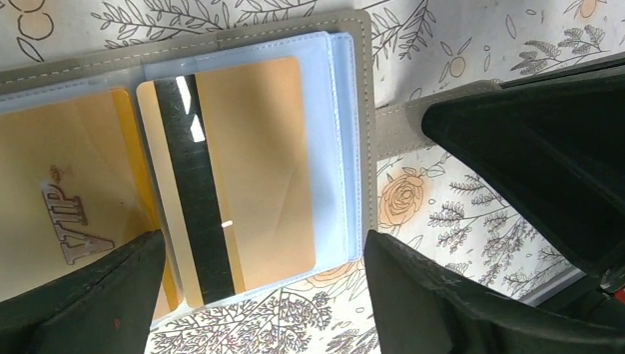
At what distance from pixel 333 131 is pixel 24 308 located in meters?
0.12

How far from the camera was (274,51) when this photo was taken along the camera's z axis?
0.15 metres

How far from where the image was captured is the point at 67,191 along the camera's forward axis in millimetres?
130

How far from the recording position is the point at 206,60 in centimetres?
13.9

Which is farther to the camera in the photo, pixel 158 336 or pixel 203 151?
pixel 158 336

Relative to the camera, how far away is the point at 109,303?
0.306 feet

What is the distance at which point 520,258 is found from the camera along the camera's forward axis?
0.28m

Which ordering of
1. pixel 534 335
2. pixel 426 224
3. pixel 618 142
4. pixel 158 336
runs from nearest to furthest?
pixel 534 335 → pixel 618 142 → pixel 158 336 → pixel 426 224

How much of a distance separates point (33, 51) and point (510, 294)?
292mm

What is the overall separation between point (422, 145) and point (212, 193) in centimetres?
10.5

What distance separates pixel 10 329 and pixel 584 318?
352 mm

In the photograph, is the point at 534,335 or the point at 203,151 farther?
the point at 203,151

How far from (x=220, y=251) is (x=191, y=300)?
0.076ft

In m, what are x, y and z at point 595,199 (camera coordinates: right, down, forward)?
(0.091, 0.007, 0.147)

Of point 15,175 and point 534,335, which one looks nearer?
point 534,335

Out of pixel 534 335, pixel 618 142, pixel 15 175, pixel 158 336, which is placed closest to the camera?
pixel 534 335

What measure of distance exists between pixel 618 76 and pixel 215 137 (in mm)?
123

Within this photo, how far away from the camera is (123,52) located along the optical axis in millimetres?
129

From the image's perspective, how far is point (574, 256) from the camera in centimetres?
14.9

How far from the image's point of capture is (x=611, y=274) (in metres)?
0.14

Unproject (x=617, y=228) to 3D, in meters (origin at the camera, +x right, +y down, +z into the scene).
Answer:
(0.096, 0.016, 0.144)

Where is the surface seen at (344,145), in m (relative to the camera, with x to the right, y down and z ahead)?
(0.012, -0.012, 0.173)

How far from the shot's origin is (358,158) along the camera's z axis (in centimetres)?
18.0
